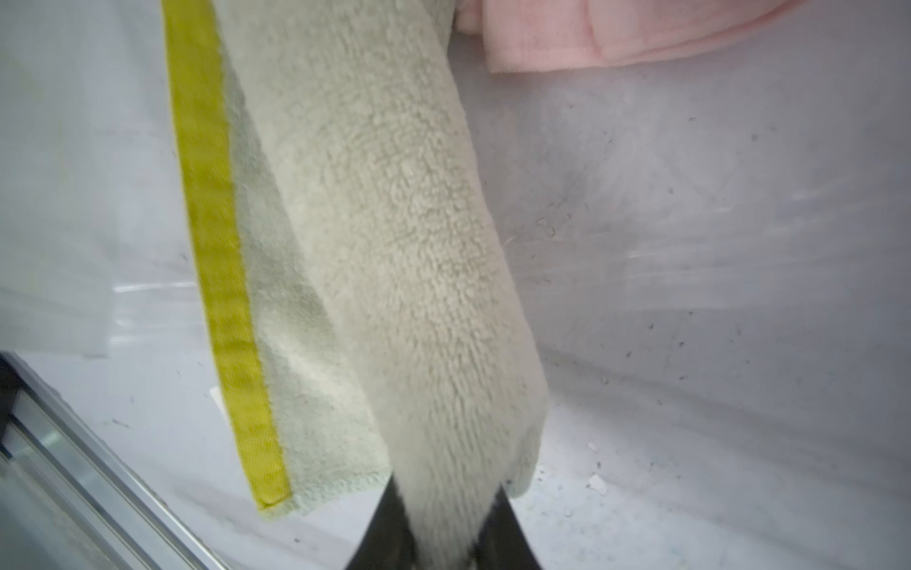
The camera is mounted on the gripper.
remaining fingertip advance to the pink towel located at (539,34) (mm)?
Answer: Approx. 77 millimetres.
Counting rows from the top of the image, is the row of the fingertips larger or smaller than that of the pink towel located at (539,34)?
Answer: Larger.
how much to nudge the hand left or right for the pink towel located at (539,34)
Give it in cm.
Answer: 3.2 centimetres to the right.
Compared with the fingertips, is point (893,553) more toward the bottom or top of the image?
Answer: Bottom.
